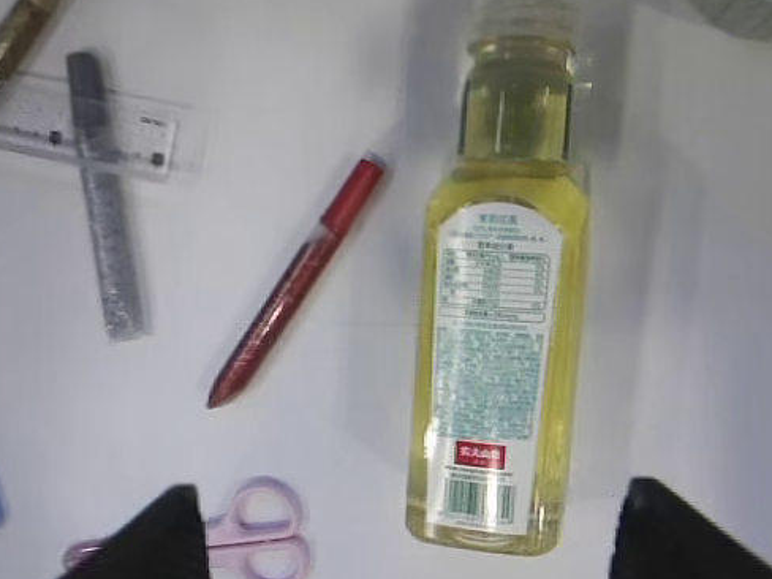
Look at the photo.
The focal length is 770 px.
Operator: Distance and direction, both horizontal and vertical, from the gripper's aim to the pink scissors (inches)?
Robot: 2.9 in to the left and 6.5 in down
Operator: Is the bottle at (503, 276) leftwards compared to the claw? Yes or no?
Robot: no
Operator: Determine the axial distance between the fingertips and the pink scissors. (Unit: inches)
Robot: 7.7 in
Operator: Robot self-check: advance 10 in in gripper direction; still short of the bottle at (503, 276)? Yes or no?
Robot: no
